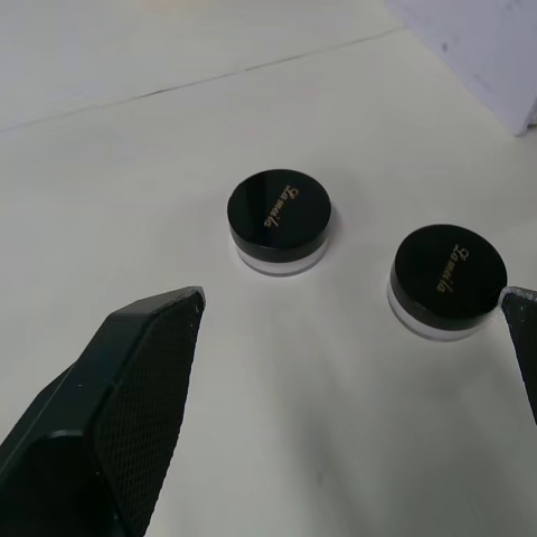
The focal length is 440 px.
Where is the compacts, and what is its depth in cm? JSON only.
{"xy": [280, 214], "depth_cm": 21.7}
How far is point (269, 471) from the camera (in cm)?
17.2
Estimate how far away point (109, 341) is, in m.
0.07
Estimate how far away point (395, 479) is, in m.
0.17
